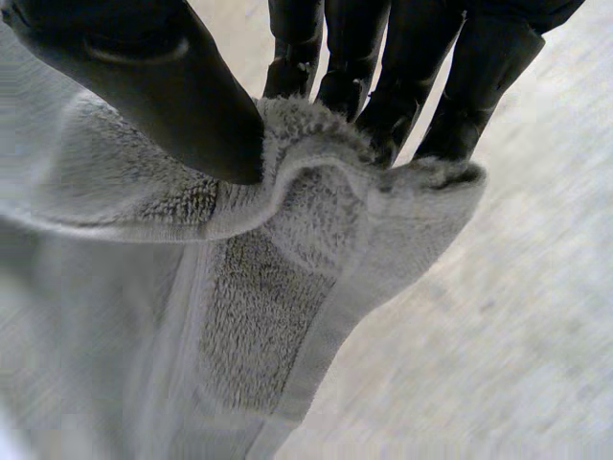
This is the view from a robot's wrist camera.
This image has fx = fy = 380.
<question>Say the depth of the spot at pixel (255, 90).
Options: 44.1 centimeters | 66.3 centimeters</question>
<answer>66.3 centimeters</answer>
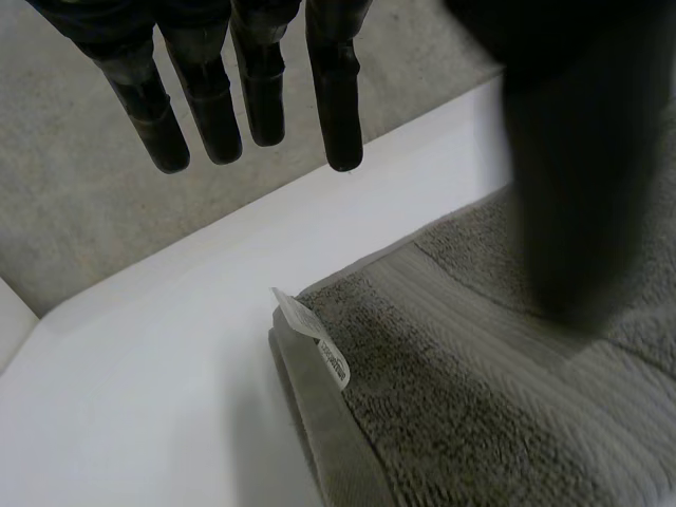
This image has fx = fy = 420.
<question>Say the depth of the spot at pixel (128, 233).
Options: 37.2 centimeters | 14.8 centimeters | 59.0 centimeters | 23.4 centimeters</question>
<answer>59.0 centimeters</answer>
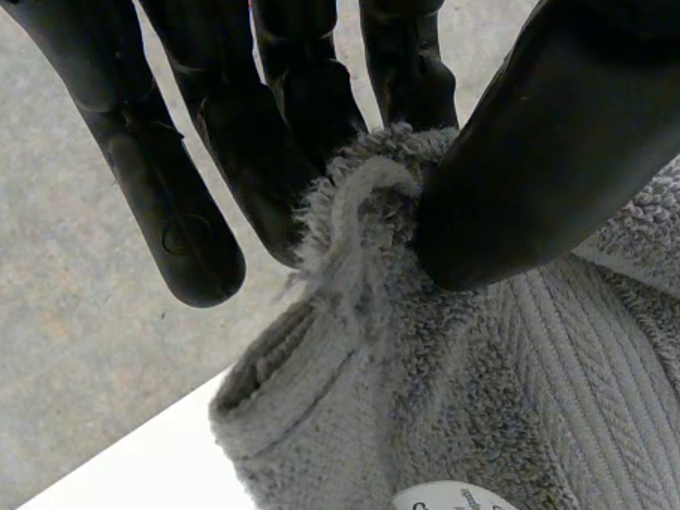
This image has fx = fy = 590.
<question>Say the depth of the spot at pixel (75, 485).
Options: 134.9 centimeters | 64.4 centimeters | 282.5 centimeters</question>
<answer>64.4 centimeters</answer>
